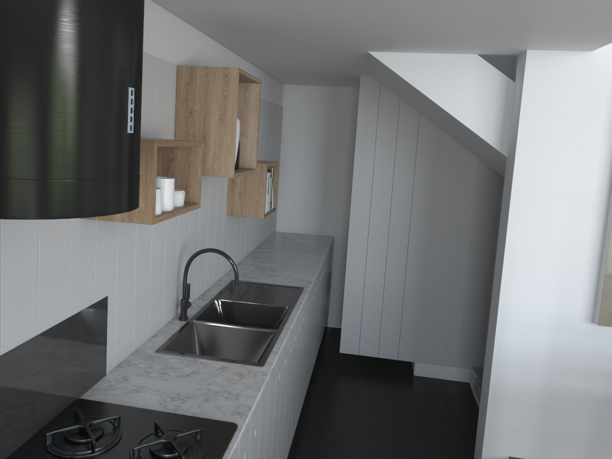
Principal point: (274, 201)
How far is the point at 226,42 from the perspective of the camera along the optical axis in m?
2.92

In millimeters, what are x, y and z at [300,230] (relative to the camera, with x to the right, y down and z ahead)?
(239, 281, 5077)

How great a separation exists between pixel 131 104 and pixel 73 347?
983mm

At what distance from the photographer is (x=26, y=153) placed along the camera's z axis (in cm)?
91

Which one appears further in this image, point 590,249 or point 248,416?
point 590,249

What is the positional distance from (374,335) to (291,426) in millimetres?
1479

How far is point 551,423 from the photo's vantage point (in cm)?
281

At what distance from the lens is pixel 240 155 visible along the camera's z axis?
2797 millimetres

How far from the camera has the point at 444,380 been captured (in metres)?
4.08

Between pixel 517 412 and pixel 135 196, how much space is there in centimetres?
261

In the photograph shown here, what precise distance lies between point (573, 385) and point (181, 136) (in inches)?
93.9

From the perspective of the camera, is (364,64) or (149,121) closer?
(149,121)

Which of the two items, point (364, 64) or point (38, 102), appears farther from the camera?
point (364, 64)

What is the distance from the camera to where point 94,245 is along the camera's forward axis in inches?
69.8

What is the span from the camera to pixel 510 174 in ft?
9.08

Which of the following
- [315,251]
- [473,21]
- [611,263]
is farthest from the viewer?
[315,251]

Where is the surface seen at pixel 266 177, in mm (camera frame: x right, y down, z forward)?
(-56, -148, 3351)

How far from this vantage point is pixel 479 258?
13.0 feet

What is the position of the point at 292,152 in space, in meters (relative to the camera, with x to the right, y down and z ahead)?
(0.16, -0.46, 5.01)

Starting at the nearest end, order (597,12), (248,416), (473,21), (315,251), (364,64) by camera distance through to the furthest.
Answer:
(248,416), (597,12), (473,21), (364,64), (315,251)

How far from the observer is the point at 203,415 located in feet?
5.55

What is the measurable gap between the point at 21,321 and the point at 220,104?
126 cm

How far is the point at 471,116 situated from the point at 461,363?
2112mm
